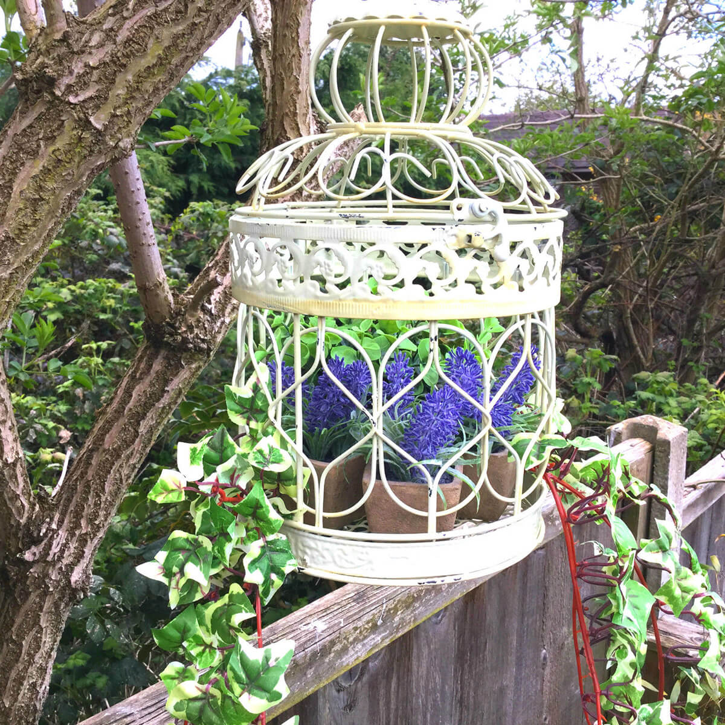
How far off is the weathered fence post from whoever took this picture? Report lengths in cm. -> Around 120.9 centimeters
